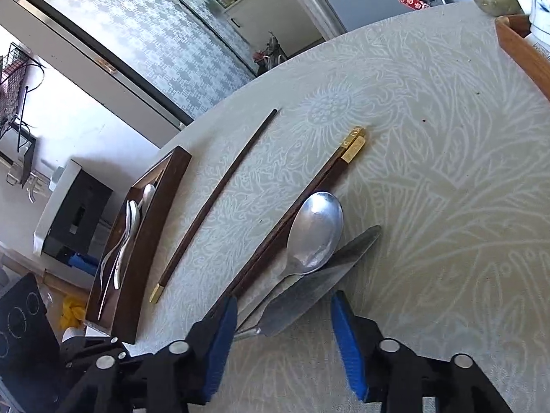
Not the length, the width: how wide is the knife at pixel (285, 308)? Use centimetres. around 1.5 centimetres
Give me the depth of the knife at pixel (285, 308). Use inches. around 5.2 inches
